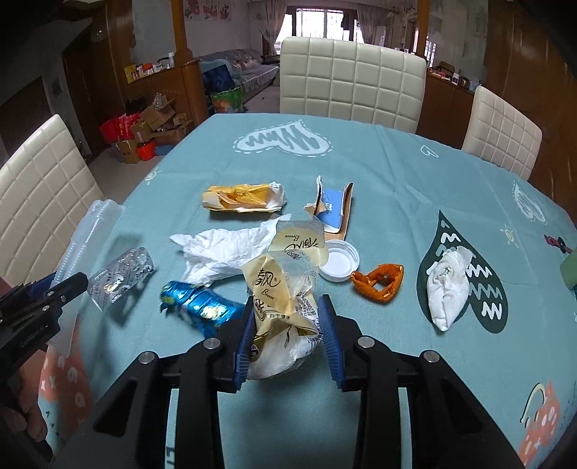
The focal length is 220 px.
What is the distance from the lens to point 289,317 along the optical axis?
0.10m

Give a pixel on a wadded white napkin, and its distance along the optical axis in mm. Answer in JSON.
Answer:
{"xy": [449, 285], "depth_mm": 161}

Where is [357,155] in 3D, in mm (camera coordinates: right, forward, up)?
(111, 322, 143)

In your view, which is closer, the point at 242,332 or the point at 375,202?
the point at 242,332

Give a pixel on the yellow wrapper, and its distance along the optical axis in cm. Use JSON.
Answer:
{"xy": [245, 196], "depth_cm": 23.3}

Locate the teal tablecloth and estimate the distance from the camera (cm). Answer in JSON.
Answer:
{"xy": [396, 173], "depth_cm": 29.6}

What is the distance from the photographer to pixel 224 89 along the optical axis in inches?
80.39

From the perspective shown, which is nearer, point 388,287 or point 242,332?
point 242,332

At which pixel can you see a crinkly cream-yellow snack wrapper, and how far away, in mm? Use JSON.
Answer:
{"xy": [281, 289], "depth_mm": 112}

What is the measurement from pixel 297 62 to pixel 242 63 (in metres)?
4.29

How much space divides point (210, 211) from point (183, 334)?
0.471ft

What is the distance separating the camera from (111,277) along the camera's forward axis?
0.492 feet

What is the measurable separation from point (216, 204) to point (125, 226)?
0.14m

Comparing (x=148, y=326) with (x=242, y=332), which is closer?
(x=242, y=332)

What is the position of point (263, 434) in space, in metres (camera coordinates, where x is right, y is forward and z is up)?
(-0.017, 0.114, -0.134)

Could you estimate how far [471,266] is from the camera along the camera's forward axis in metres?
0.20

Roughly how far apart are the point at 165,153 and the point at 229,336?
2.38 m

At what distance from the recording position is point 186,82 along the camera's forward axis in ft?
4.88

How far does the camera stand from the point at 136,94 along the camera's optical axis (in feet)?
4.98

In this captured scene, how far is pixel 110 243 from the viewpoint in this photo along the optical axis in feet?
0.72

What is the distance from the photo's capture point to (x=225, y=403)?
0.421 ft
